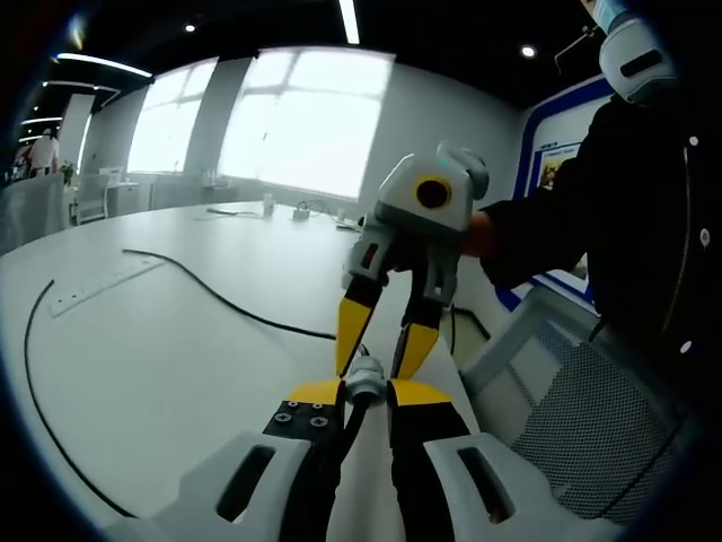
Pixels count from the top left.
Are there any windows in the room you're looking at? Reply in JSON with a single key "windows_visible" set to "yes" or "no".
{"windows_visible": "yes"}
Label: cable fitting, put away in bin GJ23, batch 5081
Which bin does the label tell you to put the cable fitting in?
Bin GJ23
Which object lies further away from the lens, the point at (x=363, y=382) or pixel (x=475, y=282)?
Pixel (x=475, y=282).
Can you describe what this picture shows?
A wide-angle view over a white table in an office, where two grippers with yellow-tipped fingers meet at a small grey fitting on a black cable, with a person in dark clothing on the right holding one of the grippers.
